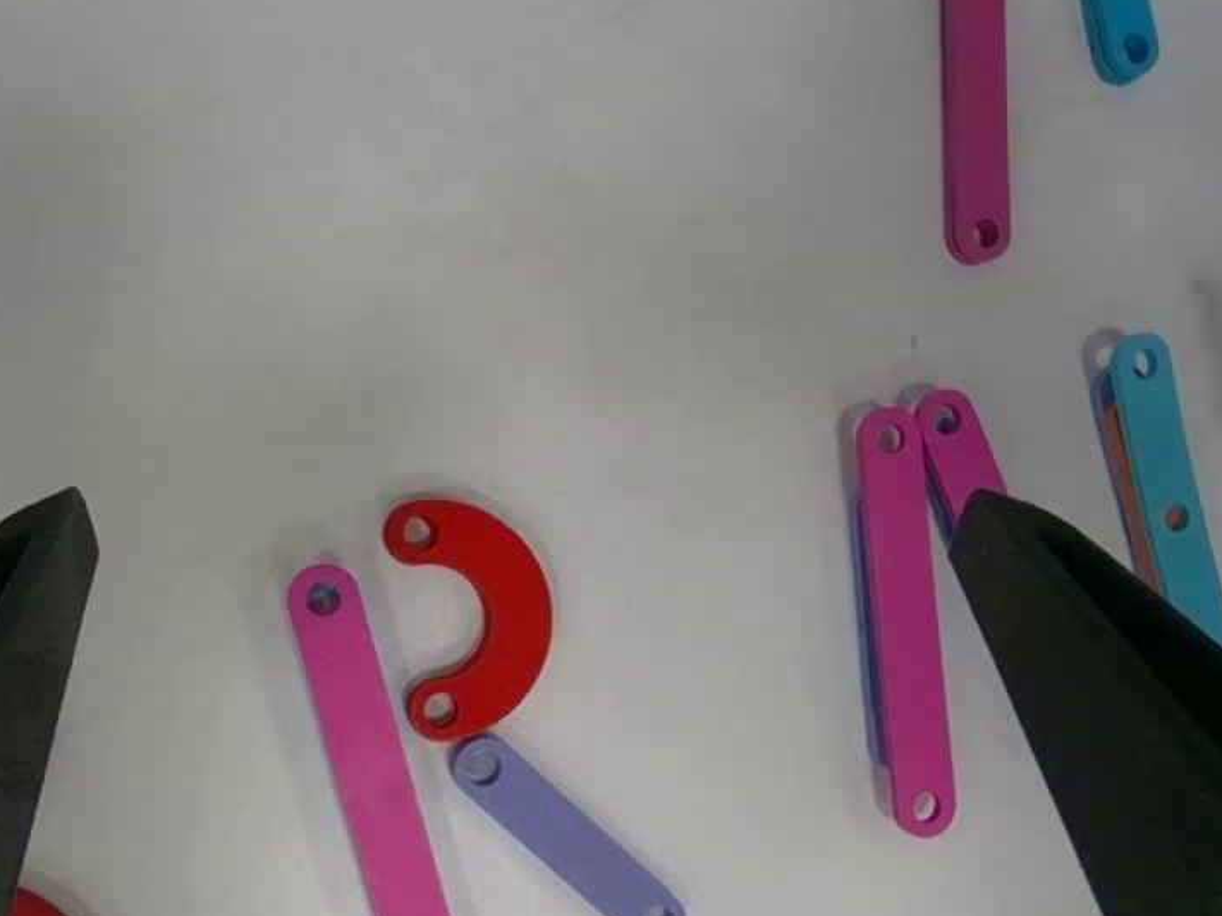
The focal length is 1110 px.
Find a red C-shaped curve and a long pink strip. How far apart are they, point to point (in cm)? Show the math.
Red C-shaped curve: at (437, 533), depth ≈ 31.6 cm
Long pink strip: at (889, 442), depth ≈ 33.7 cm
Gap across the image ≈ 14.0 cm
Depth gap = 33.7 − 31.6 = 2.1 cm
Total distance = √(gap across the image² + depth gap²) = √(14.0² + 2.1²) = 14.2 cm
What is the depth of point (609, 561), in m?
0.33
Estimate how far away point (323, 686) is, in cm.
30.3
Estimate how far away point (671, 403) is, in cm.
33.2
